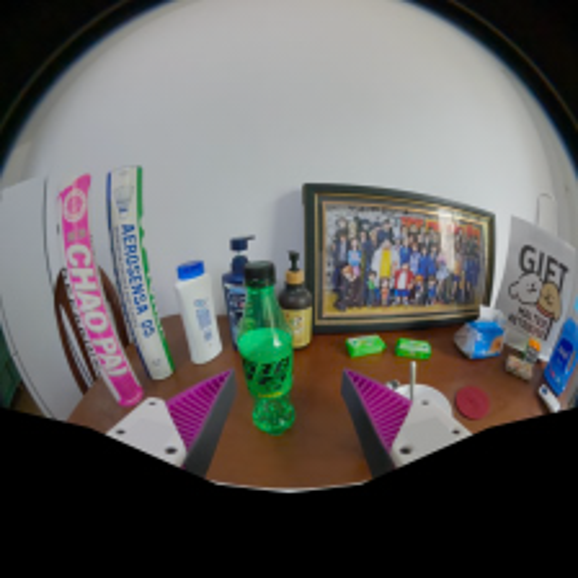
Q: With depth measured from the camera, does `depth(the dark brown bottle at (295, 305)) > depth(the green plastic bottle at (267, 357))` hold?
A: Yes
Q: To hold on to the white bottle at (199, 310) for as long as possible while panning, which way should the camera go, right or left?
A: Left
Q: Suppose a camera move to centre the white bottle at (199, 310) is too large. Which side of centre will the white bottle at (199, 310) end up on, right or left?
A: Right
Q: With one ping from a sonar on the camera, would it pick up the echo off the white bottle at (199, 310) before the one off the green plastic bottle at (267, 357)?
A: No
